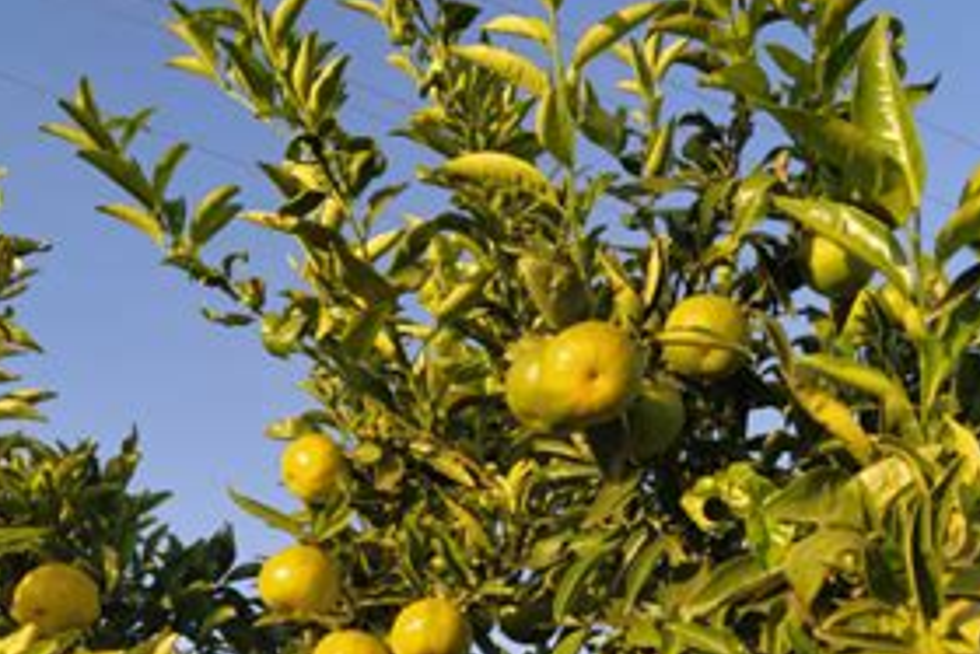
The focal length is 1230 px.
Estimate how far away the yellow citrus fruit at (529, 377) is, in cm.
71.3
